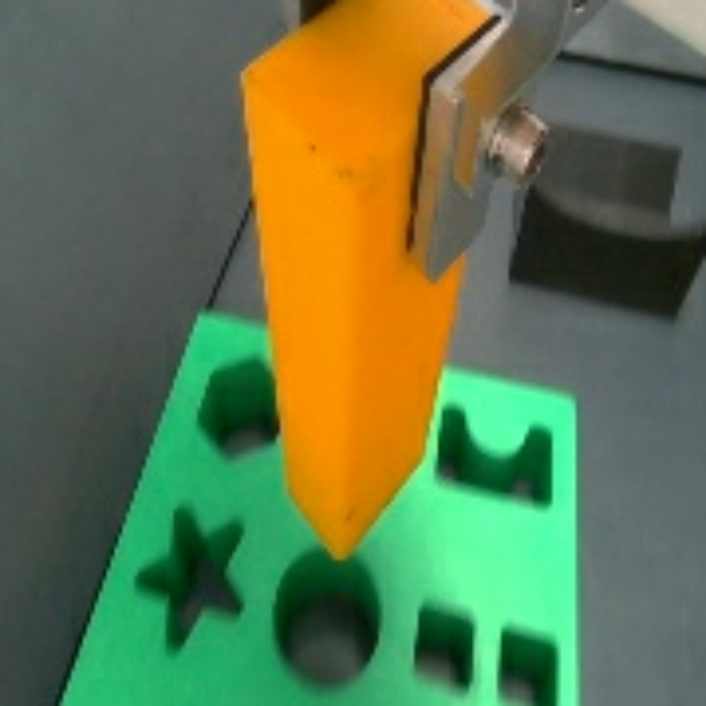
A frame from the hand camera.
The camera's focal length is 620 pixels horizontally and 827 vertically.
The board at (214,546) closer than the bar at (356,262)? No
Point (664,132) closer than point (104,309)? No
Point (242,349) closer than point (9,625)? No
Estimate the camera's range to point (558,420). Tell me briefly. About 13.8 inches from the camera.
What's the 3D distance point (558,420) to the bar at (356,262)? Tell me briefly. Around 9.9 inches.
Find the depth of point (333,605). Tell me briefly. I'd say 13.9 inches.
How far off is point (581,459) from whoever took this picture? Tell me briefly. It's 15.6 inches away.
